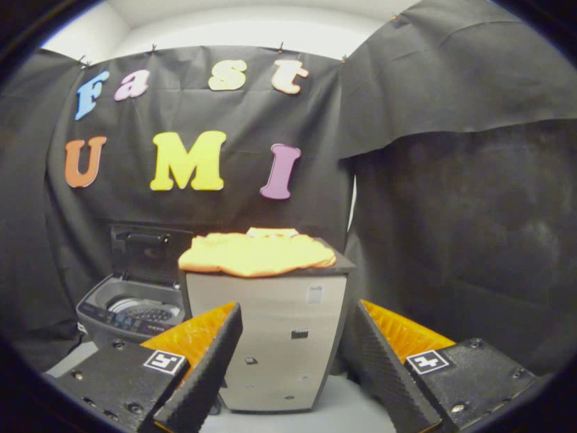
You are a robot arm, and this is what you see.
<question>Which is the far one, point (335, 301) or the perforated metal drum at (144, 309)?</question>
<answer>perforated metal drum at (144, 309)</answer>
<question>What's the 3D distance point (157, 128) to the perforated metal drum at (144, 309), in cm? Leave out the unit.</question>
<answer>91.0</answer>
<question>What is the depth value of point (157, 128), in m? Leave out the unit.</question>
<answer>0.878</answer>
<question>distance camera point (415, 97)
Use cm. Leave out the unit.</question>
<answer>52.5</answer>
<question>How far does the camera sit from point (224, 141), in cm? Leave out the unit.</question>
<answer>95.7</answer>
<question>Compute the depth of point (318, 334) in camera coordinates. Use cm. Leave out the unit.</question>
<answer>46.0</answer>
